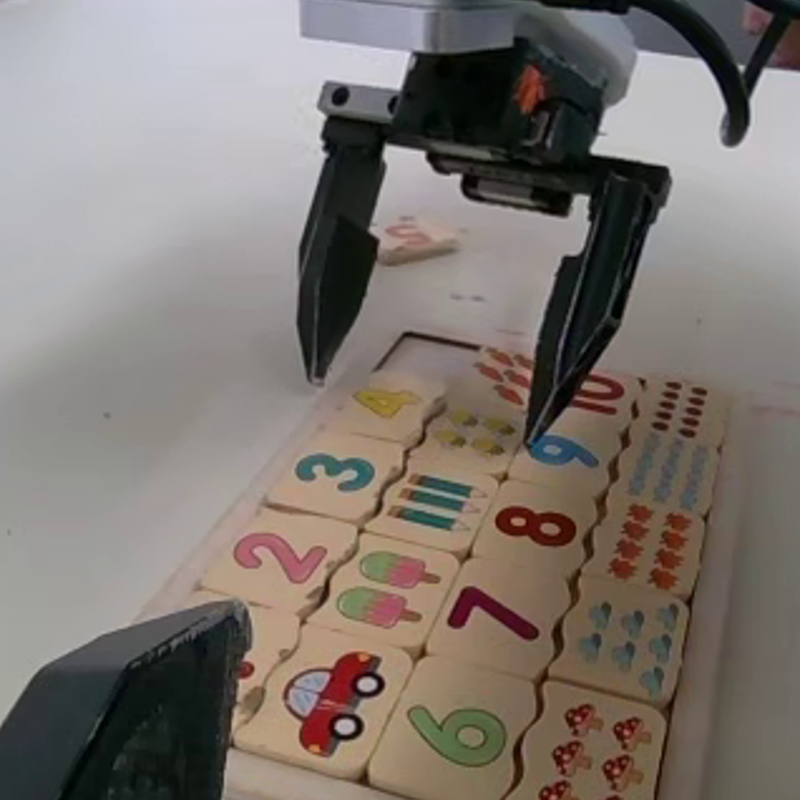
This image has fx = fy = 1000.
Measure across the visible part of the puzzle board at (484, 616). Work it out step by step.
Physical size ≈ 13.0 cm
Edge pixels: (185, 564), (718, 658)
Size in pixels = sqrt((718 - 185)^2 + (658 - 564)^2) = 541 px
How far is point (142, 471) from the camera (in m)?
0.274
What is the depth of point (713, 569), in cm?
26.0
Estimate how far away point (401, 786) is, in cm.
19.7
